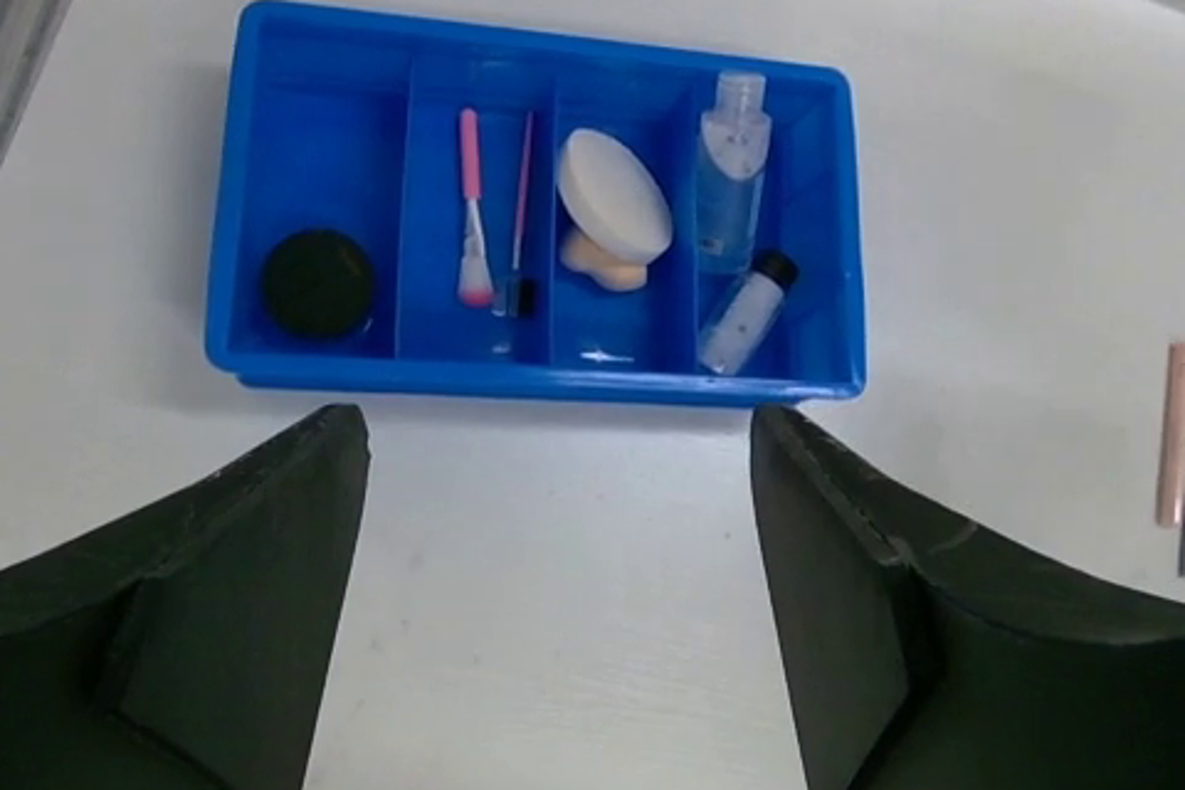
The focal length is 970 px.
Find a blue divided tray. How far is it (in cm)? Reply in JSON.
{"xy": [344, 104], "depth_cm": 58.5}
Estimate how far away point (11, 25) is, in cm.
57.7
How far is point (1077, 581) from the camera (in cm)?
7.9
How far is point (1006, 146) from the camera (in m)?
0.690
